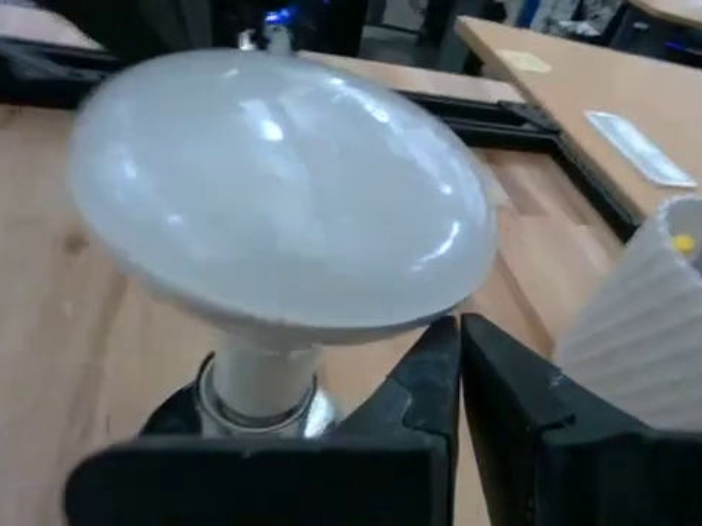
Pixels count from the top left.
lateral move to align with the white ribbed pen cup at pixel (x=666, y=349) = right by 4 inches
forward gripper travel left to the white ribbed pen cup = 4 inches
